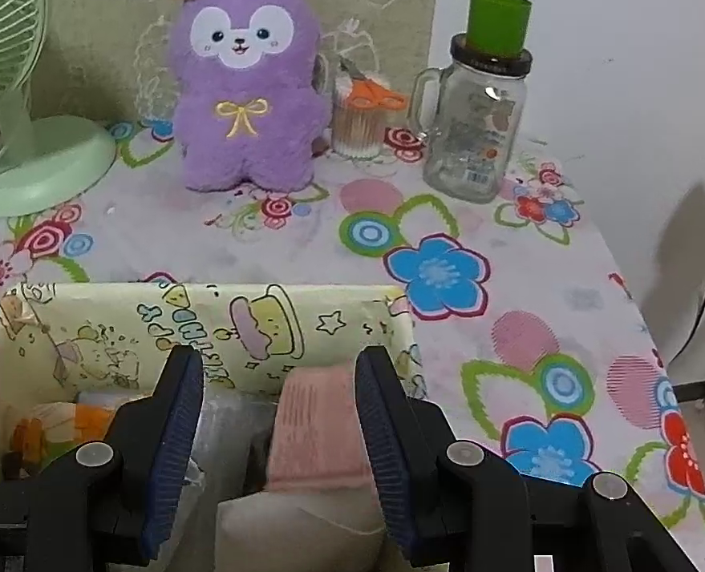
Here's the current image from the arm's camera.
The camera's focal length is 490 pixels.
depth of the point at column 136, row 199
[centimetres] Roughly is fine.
41 centimetres.
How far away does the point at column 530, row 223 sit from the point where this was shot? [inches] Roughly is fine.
17 inches.
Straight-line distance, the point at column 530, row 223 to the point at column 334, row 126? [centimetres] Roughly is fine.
21 centimetres.
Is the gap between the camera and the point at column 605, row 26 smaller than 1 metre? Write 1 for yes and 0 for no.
1
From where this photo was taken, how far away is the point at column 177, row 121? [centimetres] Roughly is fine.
40 centimetres.
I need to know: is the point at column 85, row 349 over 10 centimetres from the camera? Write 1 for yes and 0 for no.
1
